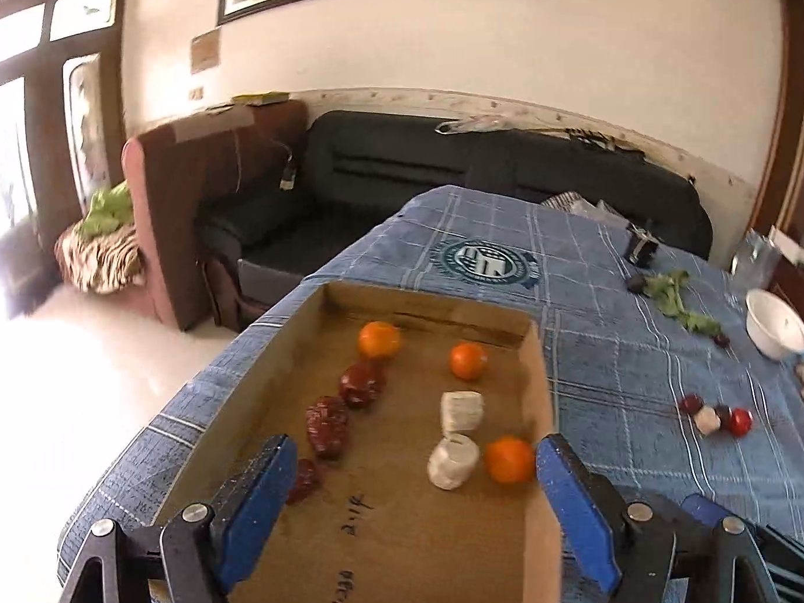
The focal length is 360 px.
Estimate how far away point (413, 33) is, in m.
1.228
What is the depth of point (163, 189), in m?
1.008
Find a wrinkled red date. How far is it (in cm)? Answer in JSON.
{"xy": [327, 417], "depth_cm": 22.2}
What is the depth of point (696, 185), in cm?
115.0
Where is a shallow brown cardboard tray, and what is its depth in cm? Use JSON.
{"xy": [395, 584], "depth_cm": 16.3}
